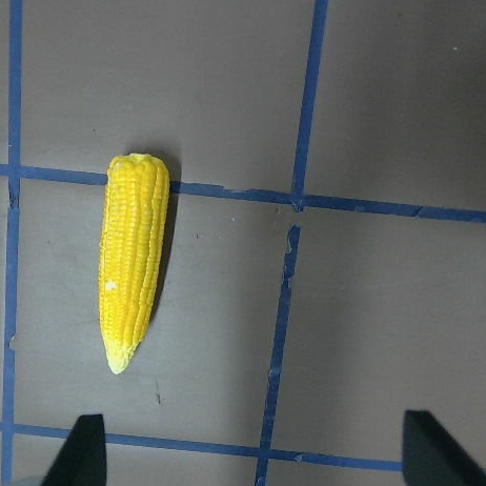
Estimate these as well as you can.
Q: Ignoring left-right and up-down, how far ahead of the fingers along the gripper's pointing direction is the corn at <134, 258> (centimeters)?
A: about 23.5 centimeters
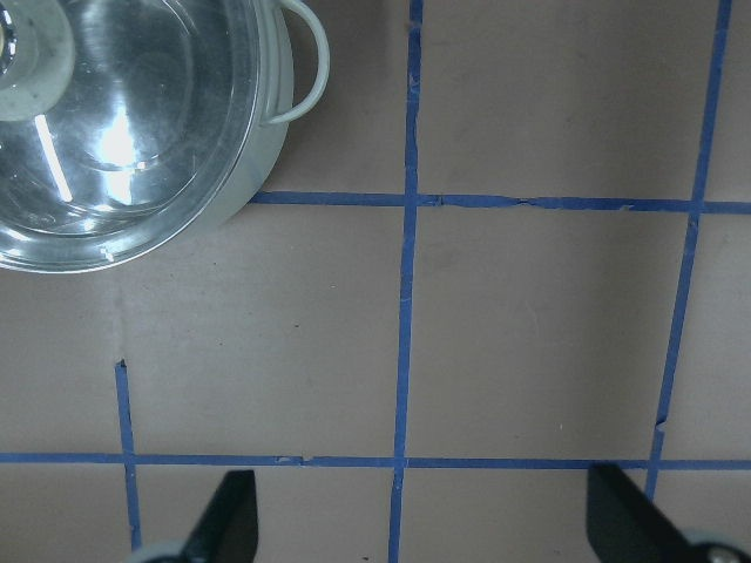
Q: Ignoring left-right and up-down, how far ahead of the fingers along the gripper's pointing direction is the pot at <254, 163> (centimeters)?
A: about 19.4 centimeters
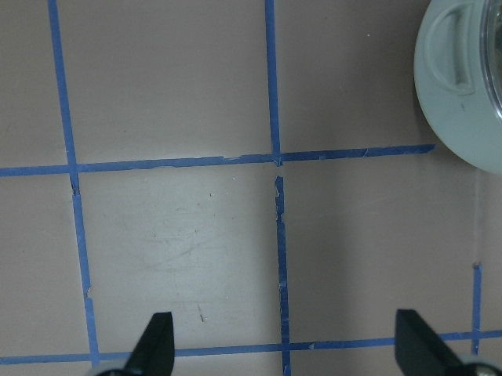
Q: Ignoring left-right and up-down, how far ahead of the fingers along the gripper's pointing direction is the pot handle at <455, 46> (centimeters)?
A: about 18.4 centimeters
